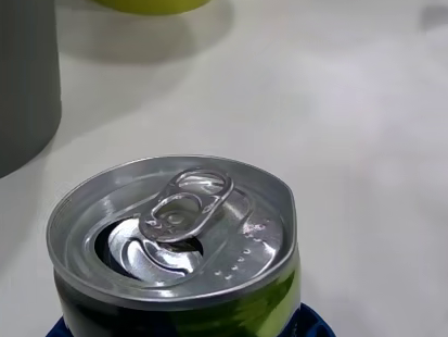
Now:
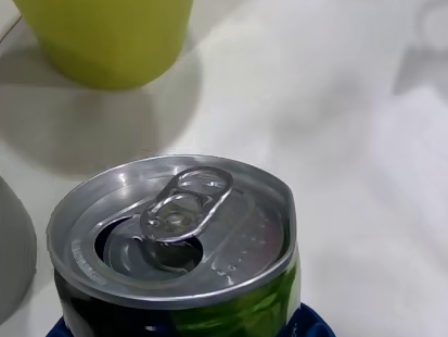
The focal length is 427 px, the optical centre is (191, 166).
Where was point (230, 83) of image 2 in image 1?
[262, 16]
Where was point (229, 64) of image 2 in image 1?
[259, 6]
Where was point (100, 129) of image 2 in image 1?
[135, 38]
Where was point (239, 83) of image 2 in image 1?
[270, 17]
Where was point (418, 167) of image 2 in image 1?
out of view
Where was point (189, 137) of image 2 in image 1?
[225, 46]
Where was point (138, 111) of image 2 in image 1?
[173, 29]
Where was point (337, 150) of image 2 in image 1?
[378, 62]
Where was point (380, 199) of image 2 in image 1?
[434, 97]
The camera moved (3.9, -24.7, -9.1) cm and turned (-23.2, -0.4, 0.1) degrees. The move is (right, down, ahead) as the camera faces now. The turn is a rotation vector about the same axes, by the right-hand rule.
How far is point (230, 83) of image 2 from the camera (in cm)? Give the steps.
In image 1: (262, 16)
Lens distortion: small
With the camera's turn undone = (262, 16) rotated by (23.2, 0.4, -0.1) degrees = (285, -227)
Shift in y = -227 − 83 = -310 px
Pixels from centre = -227 − 166 = -393 px
Depth = (focal length × move down − pixels from centre × move ahead) / shift = (427 × (-24.7) − (-393) × (-9.1)) / (-310) = (-10546.9 − 3576.3) / (-310) = -14123.2 / (-310) = 45.6 cm
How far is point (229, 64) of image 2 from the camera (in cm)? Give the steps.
In image 1: (259, 6)
Lens distortion: small
With the camera's turn undone = (259, 6) rotated by (23.2, 0.4, -0.1) degrees = (282, -243)
Shift in y = -243 − 64 = -307 px
Pixels from centre = -243 − 166 = -409 px
Depth = (focal length × move down − pixels from centre × move ahead) / shift = (427 × (-24.7) − (-409) × (-9.1)) / (-307) = (-10546.9 − 3721.9) / (-307) = -14268.8 / (-307) = 46.5 cm
